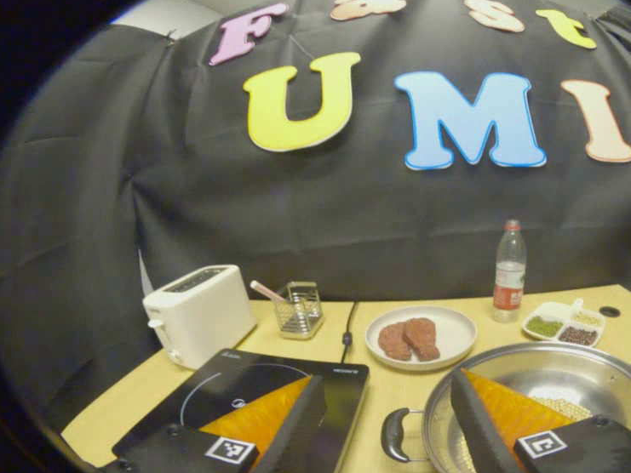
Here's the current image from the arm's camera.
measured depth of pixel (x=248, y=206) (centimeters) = 74.3
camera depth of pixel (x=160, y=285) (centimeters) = 90.5
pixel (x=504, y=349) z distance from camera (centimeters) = 27.3
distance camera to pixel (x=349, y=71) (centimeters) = 60.6
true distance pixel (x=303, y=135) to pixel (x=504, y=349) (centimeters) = 68.1
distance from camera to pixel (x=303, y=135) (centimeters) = 66.7
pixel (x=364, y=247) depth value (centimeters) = 67.3
